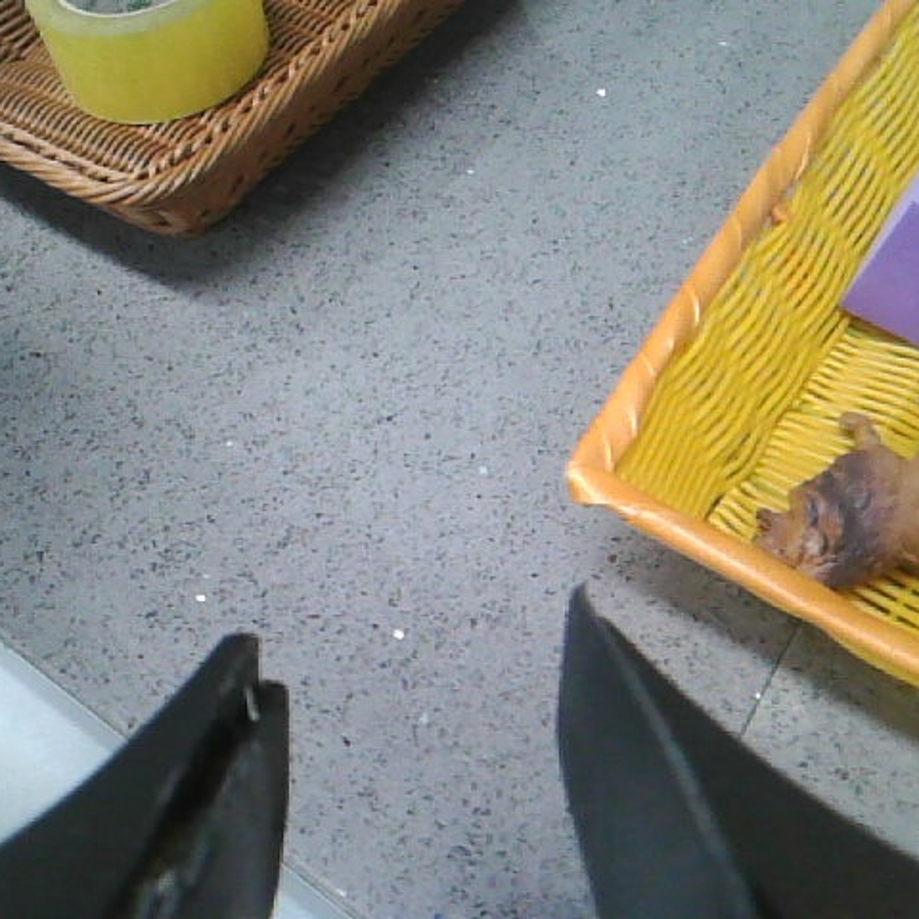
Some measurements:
Measured in the wrist cam image, the tape's vertical distance from the end effector's aim line is 7.9 centimeters up.
The camera depth at the yellow basket near 720,416 is 32.0 centimeters.
Right now, the brown toy is 22.3 centimeters from the gripper tips.
Ignoring sideways offset, the tape is ahead of the fingertips along the tool axis by 38.0 centimeters.
Compared with the fingertips, the yellow basket near 720,416 sits off to the side by 10.5 centimeters right.
The side-to-side move that centers the gripper on the tape is 11.8 centimeters left.
